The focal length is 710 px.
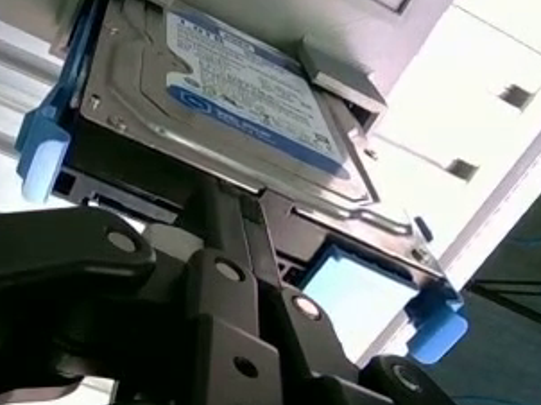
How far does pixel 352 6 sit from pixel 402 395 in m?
0.214

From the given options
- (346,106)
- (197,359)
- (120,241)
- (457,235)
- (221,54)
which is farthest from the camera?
(457,235)

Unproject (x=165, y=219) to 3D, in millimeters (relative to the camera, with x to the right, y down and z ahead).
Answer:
(-25, 4, 170)

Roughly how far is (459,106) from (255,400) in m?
0.274

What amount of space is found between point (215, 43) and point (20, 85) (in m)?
0.103

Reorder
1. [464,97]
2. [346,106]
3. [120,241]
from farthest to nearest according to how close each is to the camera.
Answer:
[464,97]
[346,106]
[120,241]

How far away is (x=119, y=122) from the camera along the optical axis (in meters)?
0.159

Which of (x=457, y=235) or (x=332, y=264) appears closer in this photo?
(x=332, y=264)

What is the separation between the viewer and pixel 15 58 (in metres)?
0.297

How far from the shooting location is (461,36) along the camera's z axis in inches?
12.70

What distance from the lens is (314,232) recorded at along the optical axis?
17.7 cm

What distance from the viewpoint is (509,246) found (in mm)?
1381

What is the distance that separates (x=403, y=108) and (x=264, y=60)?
91 mm

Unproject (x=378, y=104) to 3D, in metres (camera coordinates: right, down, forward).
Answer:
(0.040, -0.037, 0.284)

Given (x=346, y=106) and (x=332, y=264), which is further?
(x=346, y=106)

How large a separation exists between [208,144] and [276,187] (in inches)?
0.77

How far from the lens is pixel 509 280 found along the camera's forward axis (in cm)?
140.3

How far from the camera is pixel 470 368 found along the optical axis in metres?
1.512

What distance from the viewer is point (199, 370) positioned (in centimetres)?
8.7

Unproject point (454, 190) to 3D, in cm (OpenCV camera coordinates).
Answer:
(8.7, -0.5, 36.0)

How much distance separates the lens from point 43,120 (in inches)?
5.98
